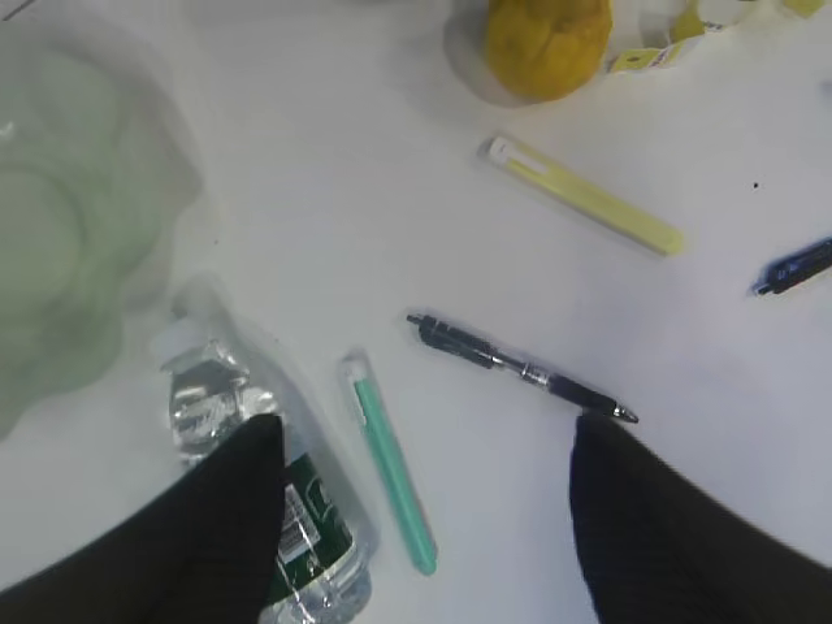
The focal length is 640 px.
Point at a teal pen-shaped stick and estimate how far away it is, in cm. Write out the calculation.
Pixel: (362, 386)
Opposite edges: (349, 354), (430, 573)
Size in the image = √((430 - 349)² + (573 - 354)²) = 233 px
Actual size ≈ 13.3 cm
Depth = focal length · actual size / size in the image = 640 · 13.3 / 233 = 36.5 cm
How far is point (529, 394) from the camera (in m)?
0.379
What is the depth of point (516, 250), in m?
0.385
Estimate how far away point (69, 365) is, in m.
0.379
